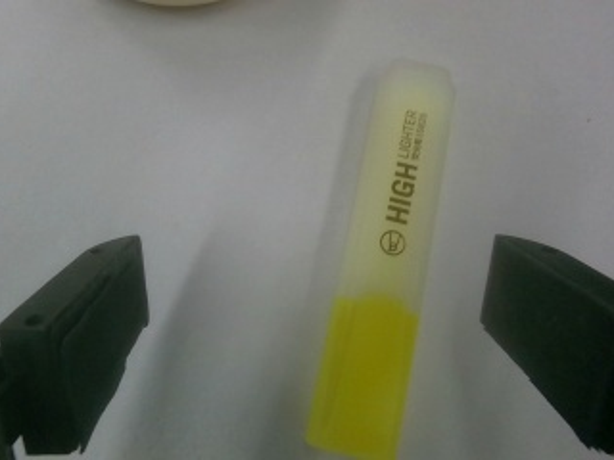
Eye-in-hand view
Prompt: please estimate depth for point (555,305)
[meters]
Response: 0.079 m

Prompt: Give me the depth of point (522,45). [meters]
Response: 0.162 m

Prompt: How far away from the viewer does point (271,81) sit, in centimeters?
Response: 14.6 cm

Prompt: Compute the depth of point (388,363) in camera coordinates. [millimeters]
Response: 116 mm

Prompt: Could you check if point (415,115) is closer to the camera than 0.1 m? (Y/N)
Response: N

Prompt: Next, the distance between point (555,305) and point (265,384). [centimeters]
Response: 7.8 cm

